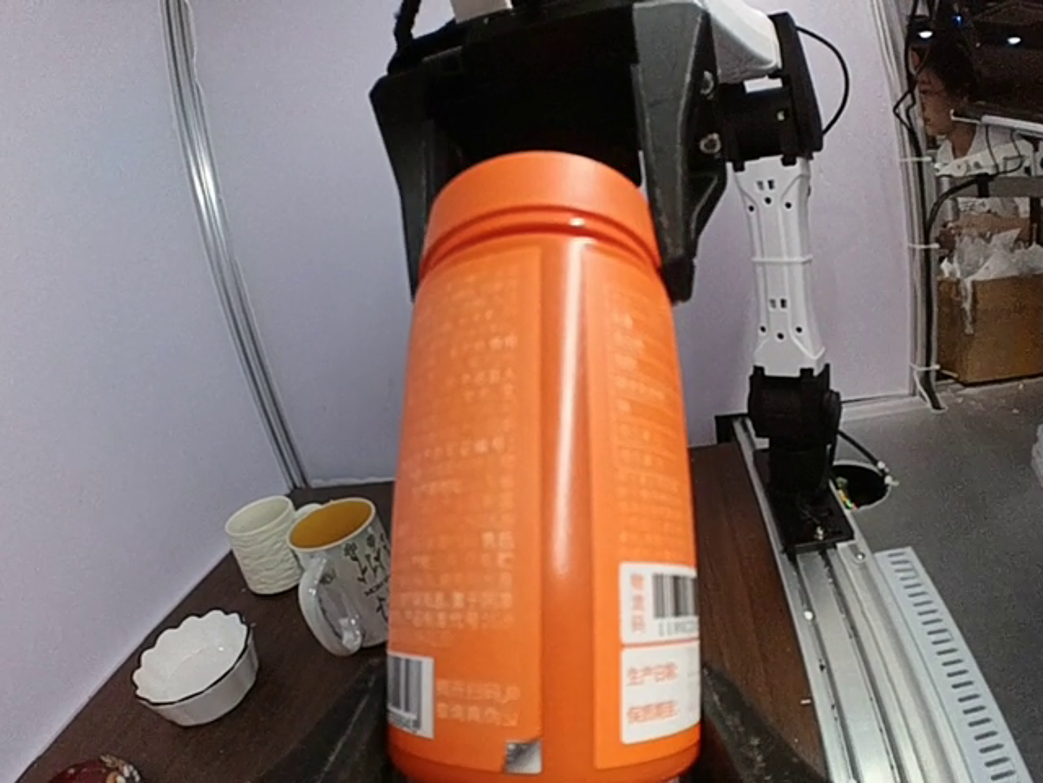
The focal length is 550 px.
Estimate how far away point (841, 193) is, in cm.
59.5
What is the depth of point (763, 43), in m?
0.332
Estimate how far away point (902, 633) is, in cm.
32.8
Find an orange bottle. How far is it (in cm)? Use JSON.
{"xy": [545, 640], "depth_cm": 6.5}
